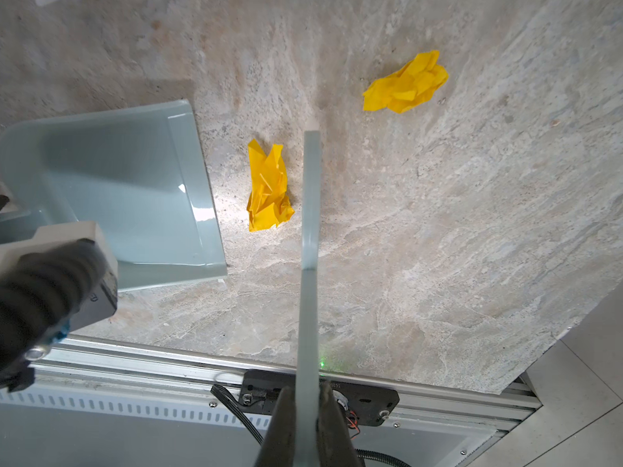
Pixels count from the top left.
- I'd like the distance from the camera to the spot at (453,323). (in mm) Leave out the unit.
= 287
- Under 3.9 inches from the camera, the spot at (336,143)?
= no
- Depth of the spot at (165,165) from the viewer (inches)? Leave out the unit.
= 7.5
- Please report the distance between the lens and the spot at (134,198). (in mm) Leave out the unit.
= 198
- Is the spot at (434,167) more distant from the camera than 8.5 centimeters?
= yes
